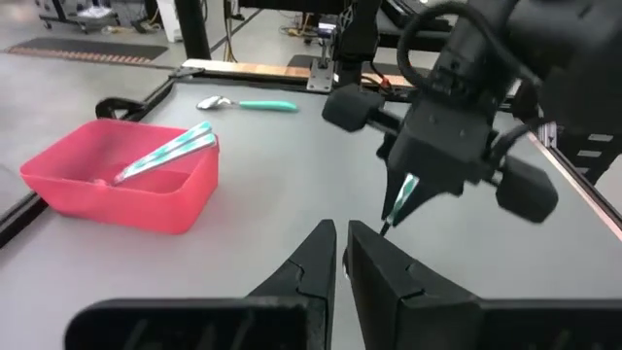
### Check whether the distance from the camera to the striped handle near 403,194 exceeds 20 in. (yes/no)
no

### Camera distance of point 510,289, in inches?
about 13 in

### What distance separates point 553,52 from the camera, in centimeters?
about 15 cm

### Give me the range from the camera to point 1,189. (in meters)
about 1.65 m

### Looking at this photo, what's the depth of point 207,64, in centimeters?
about 76 cm

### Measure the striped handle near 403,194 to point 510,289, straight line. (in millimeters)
about 169 mm

